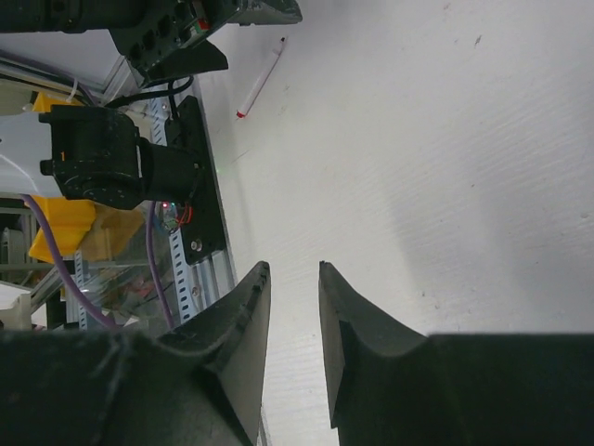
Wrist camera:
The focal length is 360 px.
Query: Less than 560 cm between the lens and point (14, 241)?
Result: yes
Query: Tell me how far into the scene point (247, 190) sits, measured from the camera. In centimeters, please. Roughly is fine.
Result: 36 cm
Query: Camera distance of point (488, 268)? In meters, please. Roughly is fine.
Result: 0.21 m
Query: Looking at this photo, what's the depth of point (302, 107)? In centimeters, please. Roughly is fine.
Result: 32 cm
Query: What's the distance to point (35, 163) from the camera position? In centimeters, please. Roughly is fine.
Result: 30 cm
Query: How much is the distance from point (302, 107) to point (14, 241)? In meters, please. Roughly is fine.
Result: 2.63 m
